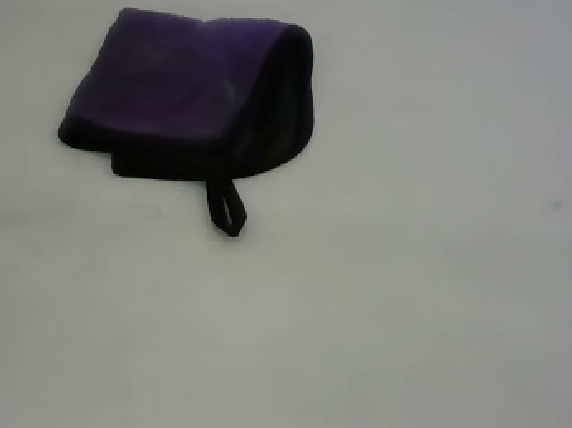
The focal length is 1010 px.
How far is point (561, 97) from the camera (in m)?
0.589
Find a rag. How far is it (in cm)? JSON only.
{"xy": [188, 95], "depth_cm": 58.0}
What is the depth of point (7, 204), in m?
0.555
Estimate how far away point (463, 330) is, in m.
0.516
